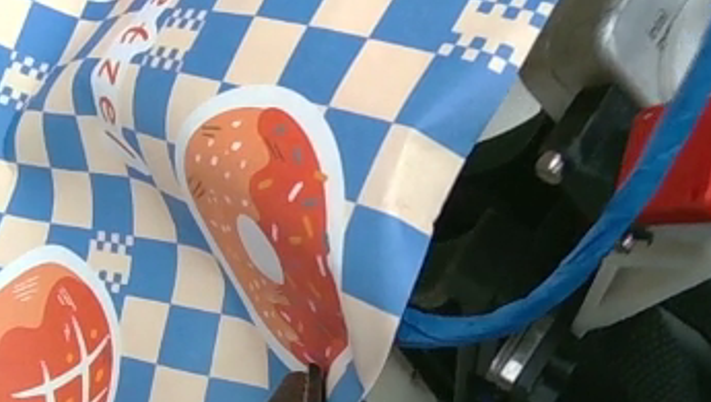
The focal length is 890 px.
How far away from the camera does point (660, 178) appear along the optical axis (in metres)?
0.135

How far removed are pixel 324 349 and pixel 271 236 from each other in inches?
0.77

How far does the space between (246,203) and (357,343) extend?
0.032m

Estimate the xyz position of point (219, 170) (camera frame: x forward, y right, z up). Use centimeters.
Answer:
(14.6, -2.2, 0.5)

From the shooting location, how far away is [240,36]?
0.502 ft

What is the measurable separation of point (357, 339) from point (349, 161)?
2.6 centimetres

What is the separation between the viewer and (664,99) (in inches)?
5.91

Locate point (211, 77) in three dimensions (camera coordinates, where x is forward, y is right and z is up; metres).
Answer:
(0.153, -0.024, 0.021)

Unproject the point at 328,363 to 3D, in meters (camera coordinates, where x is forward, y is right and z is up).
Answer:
(0.133, -0.004, -0.025)

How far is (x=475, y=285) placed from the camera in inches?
8.21

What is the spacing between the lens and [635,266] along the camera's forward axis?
0.568 feet

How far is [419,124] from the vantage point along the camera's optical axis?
0.412ft

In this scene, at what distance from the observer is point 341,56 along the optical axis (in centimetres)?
13.8

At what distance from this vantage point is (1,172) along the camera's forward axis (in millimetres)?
232

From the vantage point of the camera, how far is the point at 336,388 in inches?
5.00
